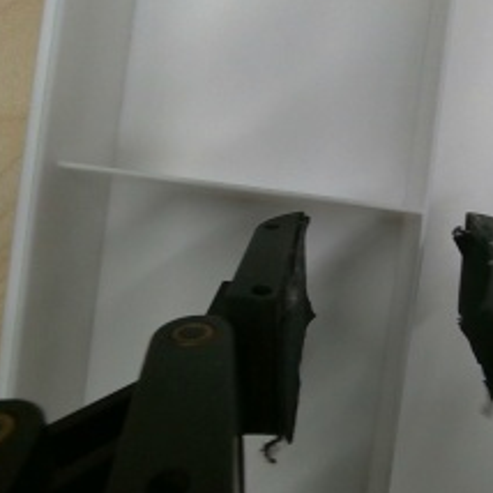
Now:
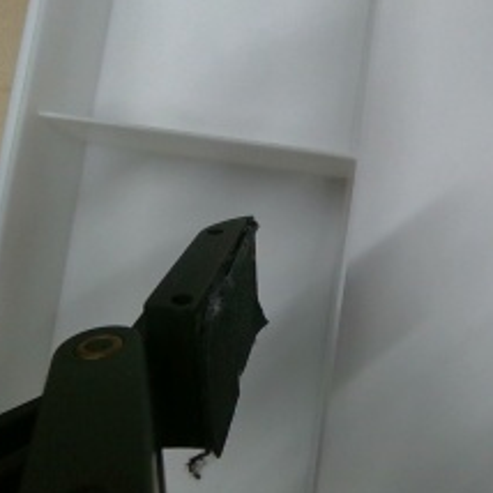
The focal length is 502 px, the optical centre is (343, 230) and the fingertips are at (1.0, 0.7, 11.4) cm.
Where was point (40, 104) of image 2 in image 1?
[58, 154]
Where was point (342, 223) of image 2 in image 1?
[404, 263]
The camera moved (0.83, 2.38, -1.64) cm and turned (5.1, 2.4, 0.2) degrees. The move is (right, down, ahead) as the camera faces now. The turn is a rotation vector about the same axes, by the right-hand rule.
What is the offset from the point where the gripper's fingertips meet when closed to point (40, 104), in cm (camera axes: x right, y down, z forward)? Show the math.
In image 1: (58, 154)
Lens distortion: small
With the camera's turn undone = (58, 154) rotated by (-5.1, -2.4, -0.2) degrees = (32, 199)
Shift in y = 199 − 104 = 95 px
Pixels from centre = 199 − 230 = -31 px
Depth = (focal length × move down − pixels from centre × move ahead) / shift = (502 × 2.38 − (-31) × (-1.64)) / 95 = (1194.76 − 50.84) / 95 = 1143.92 / 95 = 12.0 cm
Right of the camera = (x − centre x) × depth / focal length = (40 − 343) × 12.0 / 502 = -7.2 cm
Down from the camera = (y − centre y) × depth / focal length = (104 − 230) × 12.0 / 502 = -3.0 cm
Offset = (right, down, depth) − fingertips = (-7.2, -3.0, 12.0) − (1.0, 0.7, 11.4) = (-8.2, -3.7, 0.6) cm
Between the fingers? no
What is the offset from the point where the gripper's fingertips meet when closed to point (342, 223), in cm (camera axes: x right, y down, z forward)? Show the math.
In image 1: (404, 263)
Lens distortion: small
With the camera's turn undone = (404, 263) rotated by (-5.1, -2.4, -0.2) degrees = (383, 308)
Shift in y = 308 − 223 = 85 px
Pixels from centre = 308 − 230 = 78 px
Depth = (focal length × move down − pixels from centre × move ahead) / shift = (502 × 2.38 − 78 × (-1.64)) / 85 = (1194.76 − (-127.92)) / 85 = 1322.68 / 85 = 15.6 cm
Right of the camera = (x − centre x) × depth / focal length = (342 − 343) × 15.6 / 502 = 0.0 cm
Down from the camera = (y − centre y) × depth / focal length = (223 − 230) × 15.6 / 502 = -0.2 cm
Offset = (right, down, depth) − fingertips = (0.0, -0.2, 15.6) − (1.0, 0.7, 11.4) = (-1.0, -0.9, 4.2) cm
Between the fingers? no
